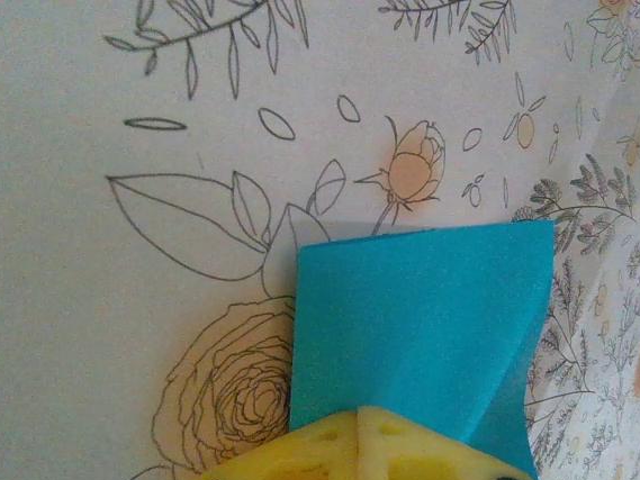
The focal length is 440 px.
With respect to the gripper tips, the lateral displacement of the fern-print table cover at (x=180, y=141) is 2.6 centimetres to the left.
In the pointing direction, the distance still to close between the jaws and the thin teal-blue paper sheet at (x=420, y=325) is 1.6 centimetres.
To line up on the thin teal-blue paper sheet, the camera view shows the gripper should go up.
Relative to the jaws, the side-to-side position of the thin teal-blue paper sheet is 1.4 centimetres to the right.
